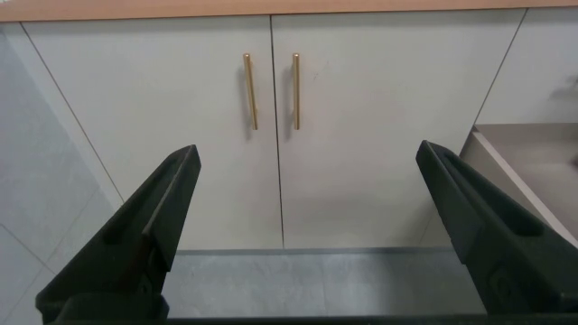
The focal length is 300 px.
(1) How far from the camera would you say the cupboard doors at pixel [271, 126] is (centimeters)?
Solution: 57.6 cm.
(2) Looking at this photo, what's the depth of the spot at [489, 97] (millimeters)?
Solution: 545 mm.
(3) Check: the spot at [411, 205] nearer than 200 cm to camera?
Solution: Yes.
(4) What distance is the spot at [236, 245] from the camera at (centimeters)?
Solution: 84.6 cm.
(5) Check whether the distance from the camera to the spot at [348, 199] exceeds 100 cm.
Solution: No.
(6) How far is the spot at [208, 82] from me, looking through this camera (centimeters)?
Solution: 51.1 cm.
